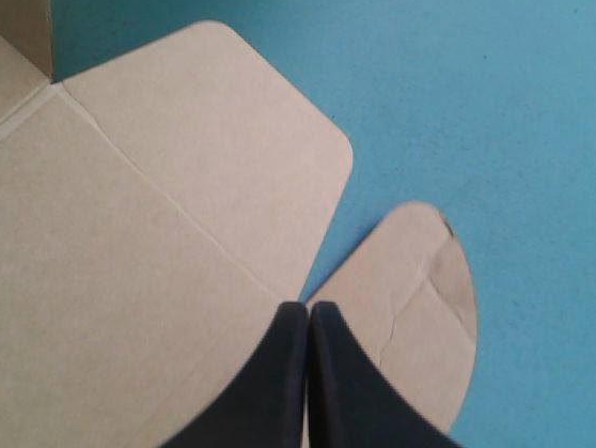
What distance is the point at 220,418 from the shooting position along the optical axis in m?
0.075

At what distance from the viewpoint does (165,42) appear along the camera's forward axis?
0.313 m

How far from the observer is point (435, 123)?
0.334m

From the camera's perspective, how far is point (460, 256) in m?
0.318

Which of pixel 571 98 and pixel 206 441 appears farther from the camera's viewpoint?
pixel 571 98

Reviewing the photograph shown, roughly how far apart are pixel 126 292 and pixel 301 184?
0.114 meters

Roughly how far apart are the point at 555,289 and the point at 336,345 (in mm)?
272

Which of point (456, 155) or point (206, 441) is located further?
point (456, 155)

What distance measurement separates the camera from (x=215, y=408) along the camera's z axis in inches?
3.08

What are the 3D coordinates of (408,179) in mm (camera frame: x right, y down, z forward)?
(68, -28, 323)

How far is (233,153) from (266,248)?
59 mm

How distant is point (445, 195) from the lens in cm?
32.5

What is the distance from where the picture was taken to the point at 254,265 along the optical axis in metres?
0.296

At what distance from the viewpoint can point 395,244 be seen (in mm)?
312

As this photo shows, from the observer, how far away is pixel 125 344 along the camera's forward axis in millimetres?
273

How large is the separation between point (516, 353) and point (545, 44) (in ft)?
0.693

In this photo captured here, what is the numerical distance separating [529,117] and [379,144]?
107 millimetres

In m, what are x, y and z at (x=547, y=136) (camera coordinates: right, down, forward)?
(0.164, -0.058, 0.347)

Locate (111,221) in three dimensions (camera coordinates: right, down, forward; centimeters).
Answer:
(-10.0, -0.1, 28.4)

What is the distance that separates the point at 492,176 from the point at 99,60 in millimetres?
248

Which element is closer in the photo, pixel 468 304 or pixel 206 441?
pixel 206 441
